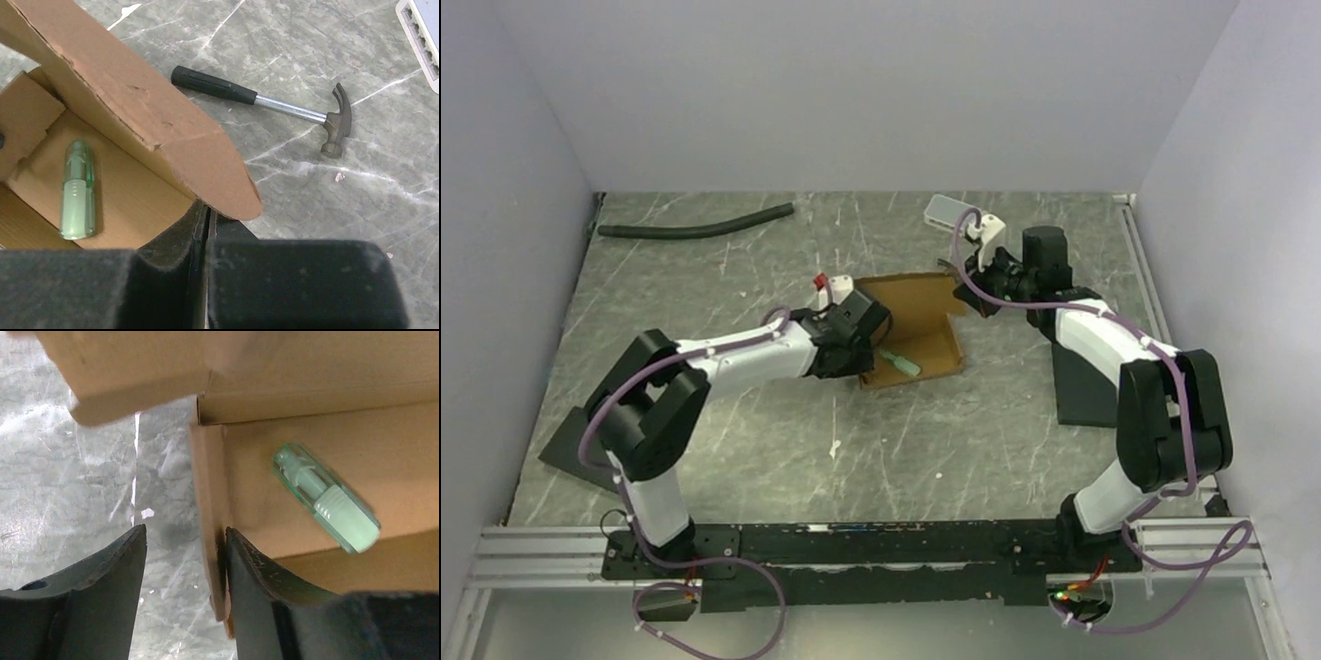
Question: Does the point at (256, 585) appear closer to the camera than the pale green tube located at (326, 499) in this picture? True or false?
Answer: True.

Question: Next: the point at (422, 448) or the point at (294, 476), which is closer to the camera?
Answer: The point at (294, 476).

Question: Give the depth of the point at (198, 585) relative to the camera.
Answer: 19.7 cm.

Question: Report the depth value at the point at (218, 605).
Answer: 14.6 cm.

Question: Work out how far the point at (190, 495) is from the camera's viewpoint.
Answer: 17.8 cm.

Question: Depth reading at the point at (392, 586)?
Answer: 17.6 cm.

